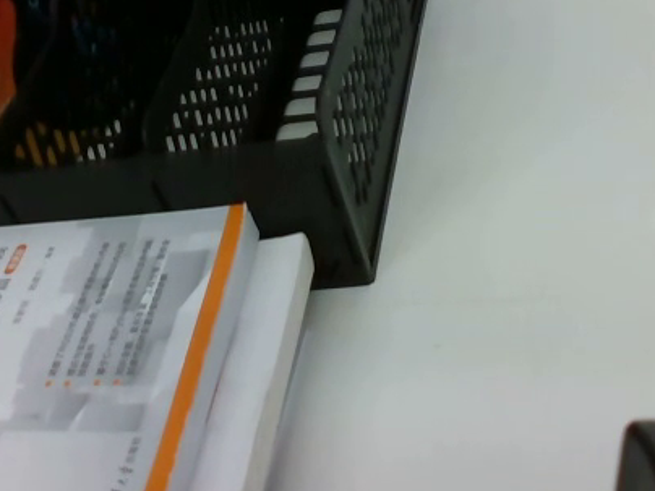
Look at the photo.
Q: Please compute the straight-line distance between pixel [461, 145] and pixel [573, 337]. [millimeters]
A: 145 millimeters
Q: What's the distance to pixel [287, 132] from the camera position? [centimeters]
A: 56.4 centimeters
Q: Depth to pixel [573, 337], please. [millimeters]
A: 418 millimeters
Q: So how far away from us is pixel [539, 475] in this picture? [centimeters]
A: 37.8 centimeters
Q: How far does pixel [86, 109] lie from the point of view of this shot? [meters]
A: 0.558 meters
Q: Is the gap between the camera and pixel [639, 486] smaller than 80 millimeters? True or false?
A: false
